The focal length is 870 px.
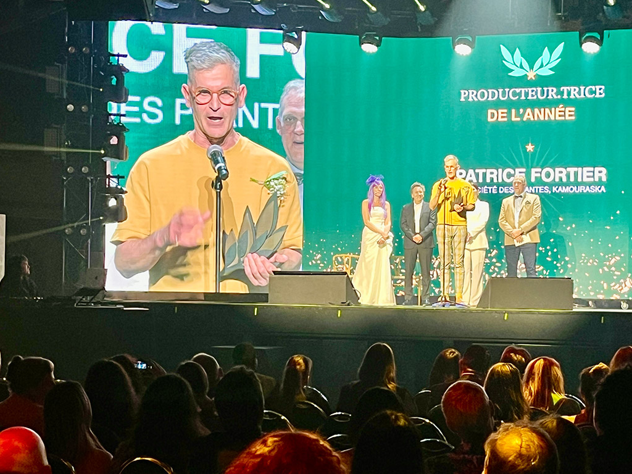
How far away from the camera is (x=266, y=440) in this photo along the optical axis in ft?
3.95

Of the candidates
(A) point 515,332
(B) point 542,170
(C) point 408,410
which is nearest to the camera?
(C) point 408,410

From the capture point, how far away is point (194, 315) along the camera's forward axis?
717cm

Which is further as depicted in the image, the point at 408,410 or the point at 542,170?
the point at 542,170

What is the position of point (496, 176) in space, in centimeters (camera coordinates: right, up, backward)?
(250, 84, -1196)

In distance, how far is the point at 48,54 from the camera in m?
9.47

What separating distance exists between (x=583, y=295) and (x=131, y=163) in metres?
6.56

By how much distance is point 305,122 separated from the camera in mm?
12568

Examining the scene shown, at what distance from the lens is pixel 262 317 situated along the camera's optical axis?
7.08 meters

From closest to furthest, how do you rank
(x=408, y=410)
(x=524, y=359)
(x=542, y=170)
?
(x=408, y=410) → (x=524, y=359) → (x=542, y=170)

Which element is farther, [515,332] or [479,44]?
[479,44]

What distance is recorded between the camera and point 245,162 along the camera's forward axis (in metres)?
12.6

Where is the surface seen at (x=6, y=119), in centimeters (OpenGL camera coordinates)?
(-313, 119, -899)

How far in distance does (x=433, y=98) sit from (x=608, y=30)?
252 centimetres

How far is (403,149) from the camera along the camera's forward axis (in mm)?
12236

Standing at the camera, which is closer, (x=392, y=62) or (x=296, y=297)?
(x=296, y=297)

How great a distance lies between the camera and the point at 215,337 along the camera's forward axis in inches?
281

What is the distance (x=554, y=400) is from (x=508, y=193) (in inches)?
330

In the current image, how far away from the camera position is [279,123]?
1252 centimetres

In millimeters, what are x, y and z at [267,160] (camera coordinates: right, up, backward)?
(-692, 1100, -12532)

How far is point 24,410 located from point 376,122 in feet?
31.8

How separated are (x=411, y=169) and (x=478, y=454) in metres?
9.72

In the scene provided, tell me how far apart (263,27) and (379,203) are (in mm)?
2995
